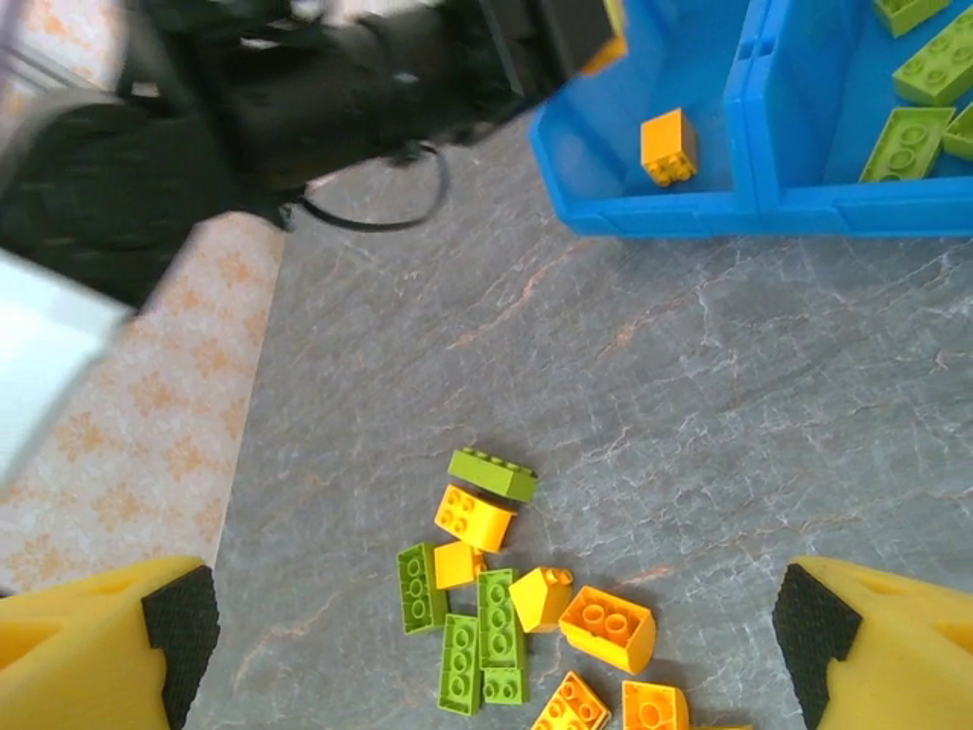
- fingertip-to-green brick seen at (x=423, y=601) distance: 0.402 m.
- the green lego seen at (x=909, y=143) distance along gripper axis: 0.295 m.
- the green lego seen at (x=909, y=143) L/R of the fingertips: Right.
- Hand cam up/down from the gripper axis for the green lego seen at (x=909, y=143): Up.
